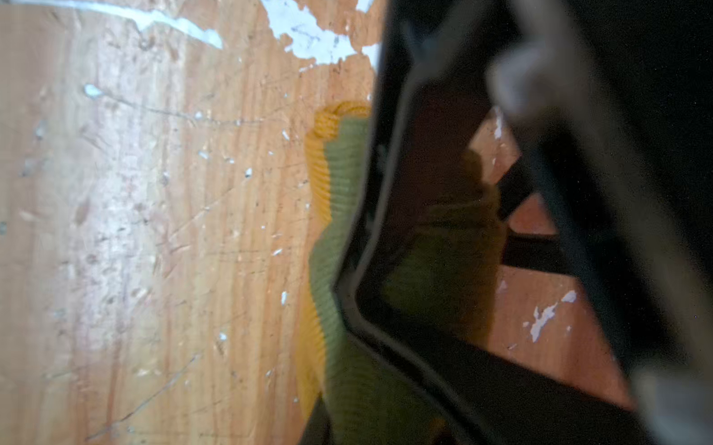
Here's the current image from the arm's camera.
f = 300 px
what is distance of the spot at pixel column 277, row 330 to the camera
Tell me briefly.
111 mm from the camera.

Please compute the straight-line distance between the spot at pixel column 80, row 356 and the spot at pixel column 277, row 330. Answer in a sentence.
They're about 56 mm apart.

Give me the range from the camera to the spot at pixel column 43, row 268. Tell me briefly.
Roughly 93 mm.

